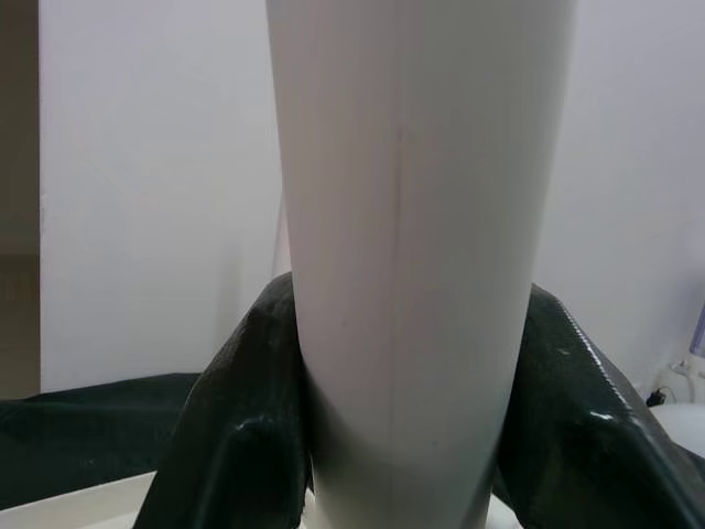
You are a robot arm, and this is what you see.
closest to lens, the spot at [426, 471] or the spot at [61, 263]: the spot at [426, 471]
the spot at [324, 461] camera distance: 7 cm
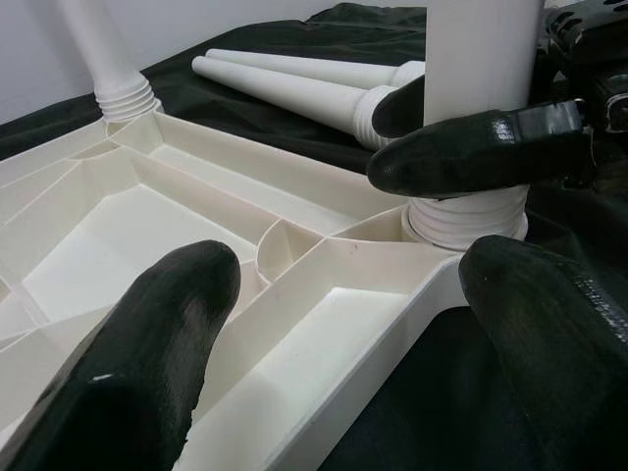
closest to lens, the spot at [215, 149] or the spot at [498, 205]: the spot at [498, 205]
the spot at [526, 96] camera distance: 13 cm
